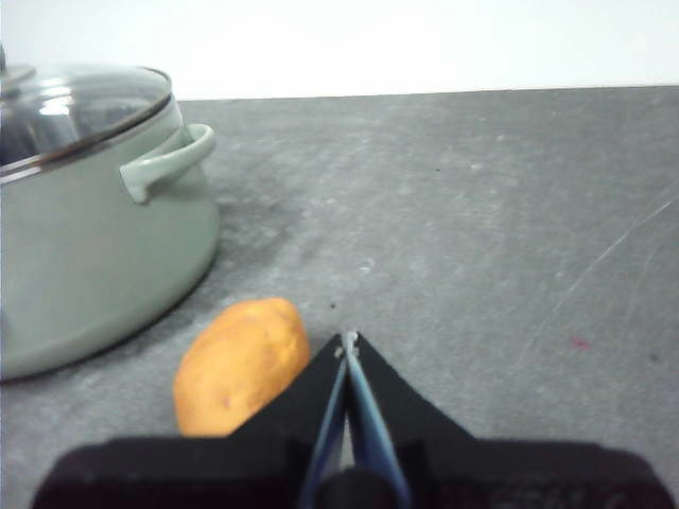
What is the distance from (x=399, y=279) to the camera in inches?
14.19

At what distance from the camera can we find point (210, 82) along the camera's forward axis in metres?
0.890

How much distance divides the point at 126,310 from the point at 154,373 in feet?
0.147

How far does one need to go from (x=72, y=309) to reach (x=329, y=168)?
333 millimetres

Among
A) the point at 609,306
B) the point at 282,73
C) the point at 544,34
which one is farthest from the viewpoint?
the point at 282,73

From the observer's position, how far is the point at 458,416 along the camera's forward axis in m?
0.254

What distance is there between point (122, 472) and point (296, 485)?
2.3 cm

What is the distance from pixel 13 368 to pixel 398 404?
0.294 metres

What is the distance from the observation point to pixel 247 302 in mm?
275

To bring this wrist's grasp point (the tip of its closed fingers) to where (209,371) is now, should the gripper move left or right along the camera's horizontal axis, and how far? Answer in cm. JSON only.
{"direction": "left", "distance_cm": 6.7}

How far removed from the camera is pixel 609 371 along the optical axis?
26.5 centimetres

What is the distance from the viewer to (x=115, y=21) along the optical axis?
87.7cm

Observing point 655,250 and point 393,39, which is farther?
point 393,39

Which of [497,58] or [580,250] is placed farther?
[497,58]

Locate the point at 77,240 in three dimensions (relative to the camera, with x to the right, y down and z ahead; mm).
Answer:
(-155, -7, 277)

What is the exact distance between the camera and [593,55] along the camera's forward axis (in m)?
0.657

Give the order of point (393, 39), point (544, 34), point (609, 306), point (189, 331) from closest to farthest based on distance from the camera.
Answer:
point (609, 306)
point (189, 331)
point (544, 34)
point (393, 39)

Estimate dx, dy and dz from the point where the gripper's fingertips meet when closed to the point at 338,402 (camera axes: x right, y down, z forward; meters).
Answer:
(-0.002, 0.007, -0.029)

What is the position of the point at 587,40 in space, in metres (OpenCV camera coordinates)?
(0.324, -0.288, 0.650)

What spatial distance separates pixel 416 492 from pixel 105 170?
27.4 centimetres

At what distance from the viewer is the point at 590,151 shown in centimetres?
50.1

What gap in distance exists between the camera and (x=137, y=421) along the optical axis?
0.281m

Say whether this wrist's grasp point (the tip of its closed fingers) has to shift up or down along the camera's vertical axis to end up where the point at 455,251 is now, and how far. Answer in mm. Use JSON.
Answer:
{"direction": "up", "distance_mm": 27}

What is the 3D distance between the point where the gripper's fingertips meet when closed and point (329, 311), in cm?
20.8

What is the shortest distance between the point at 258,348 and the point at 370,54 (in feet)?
2.106

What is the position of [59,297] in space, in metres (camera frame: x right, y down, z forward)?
(-0.168, 0.026, 0.281)
